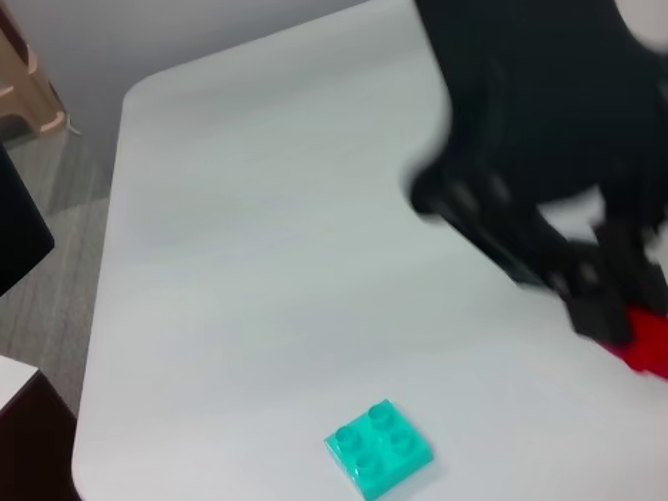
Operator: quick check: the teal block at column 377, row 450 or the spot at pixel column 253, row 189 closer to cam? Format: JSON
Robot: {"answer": "teal block at column 377, row 450"}
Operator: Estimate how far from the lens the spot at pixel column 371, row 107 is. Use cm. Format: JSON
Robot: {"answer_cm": 54.1}
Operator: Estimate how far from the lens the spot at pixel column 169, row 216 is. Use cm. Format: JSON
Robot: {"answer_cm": 51.8}
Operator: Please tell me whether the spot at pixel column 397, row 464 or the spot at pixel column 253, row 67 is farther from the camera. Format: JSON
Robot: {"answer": "spot at pixel column 253, row 67"}
